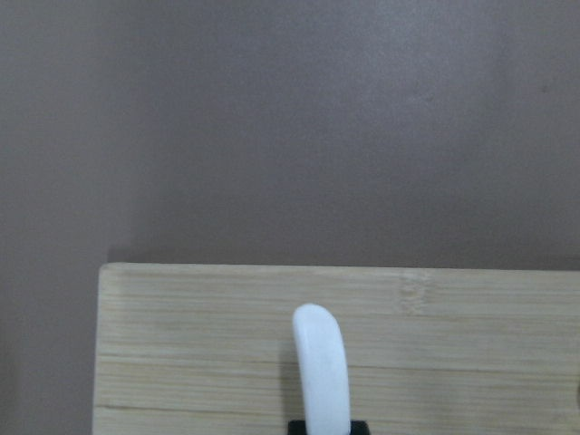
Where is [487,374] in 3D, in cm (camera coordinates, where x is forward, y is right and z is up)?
(18.4, 8.6, -7.0)

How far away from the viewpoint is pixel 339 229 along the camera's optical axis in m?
0.21

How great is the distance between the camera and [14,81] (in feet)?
0.76

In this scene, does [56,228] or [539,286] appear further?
[56,228]

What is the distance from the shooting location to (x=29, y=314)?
0.22m

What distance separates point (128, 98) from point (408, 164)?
0.15 m

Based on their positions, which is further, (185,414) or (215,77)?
(215,77)

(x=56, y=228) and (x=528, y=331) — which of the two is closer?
(x=528, y=331)

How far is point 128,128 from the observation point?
0.22 m

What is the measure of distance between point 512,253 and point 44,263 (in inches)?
9.42

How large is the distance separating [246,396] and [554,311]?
0.14 m

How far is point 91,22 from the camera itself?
9.04 inches

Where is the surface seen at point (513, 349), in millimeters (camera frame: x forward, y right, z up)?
(184, 98, -59)

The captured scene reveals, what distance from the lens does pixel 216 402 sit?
19.3cm

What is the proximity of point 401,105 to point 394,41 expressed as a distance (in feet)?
0.11

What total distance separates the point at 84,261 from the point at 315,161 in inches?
5.21

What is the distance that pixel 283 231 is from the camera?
21.3 cm

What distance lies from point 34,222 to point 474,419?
0.24m

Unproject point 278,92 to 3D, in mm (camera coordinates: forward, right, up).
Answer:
(218, -6, 64)

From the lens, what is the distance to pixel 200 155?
219 millimetres

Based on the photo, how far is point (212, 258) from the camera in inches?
8.46
